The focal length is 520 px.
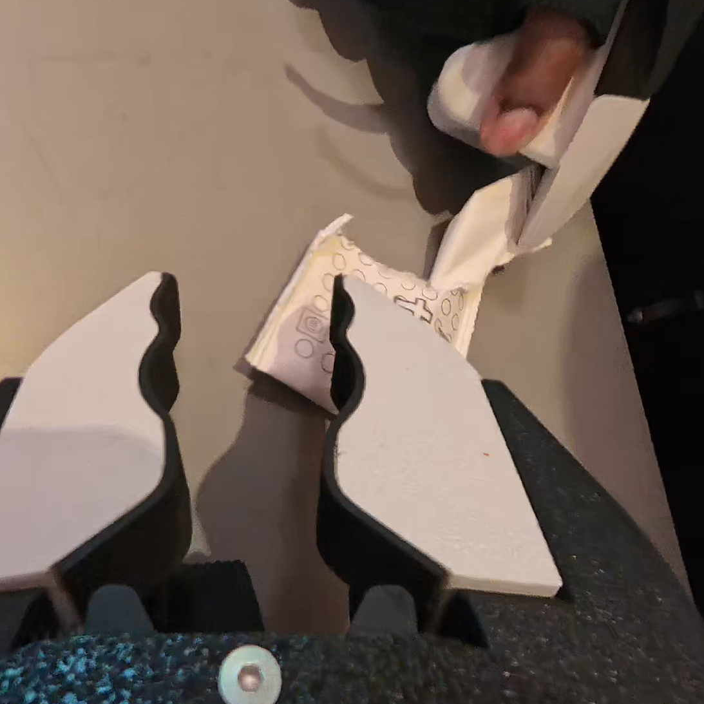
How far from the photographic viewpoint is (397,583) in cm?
7.0

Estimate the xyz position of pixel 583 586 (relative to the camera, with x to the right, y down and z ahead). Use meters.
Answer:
(0.025, 0.027, 0.069)

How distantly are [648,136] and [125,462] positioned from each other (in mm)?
281

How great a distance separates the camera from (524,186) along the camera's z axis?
0.645 ft

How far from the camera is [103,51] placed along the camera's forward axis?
13.6cm

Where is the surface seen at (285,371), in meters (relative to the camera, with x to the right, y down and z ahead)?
(-0.022, 0.006, 0.154)

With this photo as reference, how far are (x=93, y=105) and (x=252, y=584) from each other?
0.463 ft

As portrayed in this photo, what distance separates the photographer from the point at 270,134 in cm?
16.8

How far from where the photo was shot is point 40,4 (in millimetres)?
126

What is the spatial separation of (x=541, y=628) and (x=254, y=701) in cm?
3.2

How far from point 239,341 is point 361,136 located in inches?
3.75

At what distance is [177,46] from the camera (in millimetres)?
151

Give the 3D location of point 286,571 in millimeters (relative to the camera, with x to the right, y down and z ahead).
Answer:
(-21, 63, 151)

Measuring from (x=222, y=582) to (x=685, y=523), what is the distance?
232 mm

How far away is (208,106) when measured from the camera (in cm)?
15.5

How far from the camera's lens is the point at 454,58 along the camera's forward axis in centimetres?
17.1

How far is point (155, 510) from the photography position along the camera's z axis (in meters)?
0.066
